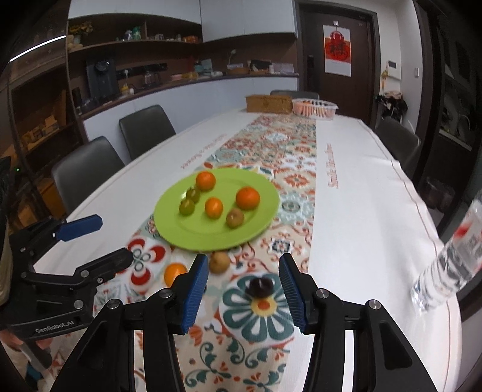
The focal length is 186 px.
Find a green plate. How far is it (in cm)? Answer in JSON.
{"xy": [192, 238], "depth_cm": 25.8}
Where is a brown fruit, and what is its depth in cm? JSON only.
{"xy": [219, 262], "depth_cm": 21.6}
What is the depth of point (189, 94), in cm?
137.8
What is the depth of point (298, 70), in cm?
159.1
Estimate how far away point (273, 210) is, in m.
0.285
